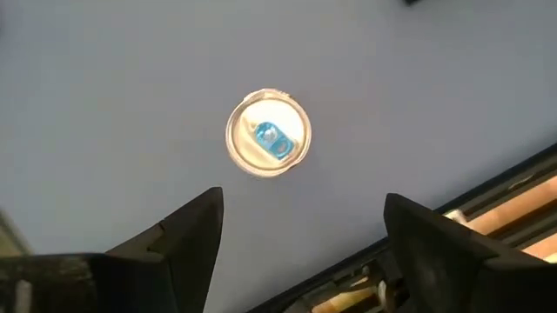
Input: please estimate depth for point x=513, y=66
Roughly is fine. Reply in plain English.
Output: From the viewpoint of this photo, point x=513, y=66 is 0.28 m away.
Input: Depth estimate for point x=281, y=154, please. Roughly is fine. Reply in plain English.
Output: Point x=281, y=154 has a depth from the camera of 0.17 m.
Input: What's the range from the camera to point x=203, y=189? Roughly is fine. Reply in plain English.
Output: The camera depth at point x=203, y=189 is 0.32 m.
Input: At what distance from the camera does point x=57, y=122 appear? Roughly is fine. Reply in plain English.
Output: Measured from the camera, point x=57, y=122 is 0.31 m away.
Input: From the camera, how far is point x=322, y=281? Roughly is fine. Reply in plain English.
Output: Measured from the camera, point x=322, y=281 is 0.31 m away.
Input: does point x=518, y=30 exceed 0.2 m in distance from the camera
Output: Yep
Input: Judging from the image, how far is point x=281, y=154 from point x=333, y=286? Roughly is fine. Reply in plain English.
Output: Point x=281, y=154 and point x=333, y=286 are 0.20 m apart.
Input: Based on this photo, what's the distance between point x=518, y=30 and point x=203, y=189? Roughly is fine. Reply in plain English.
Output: The distance from point x=518, y=30 to point x=203, y=189 is 0.37 m.
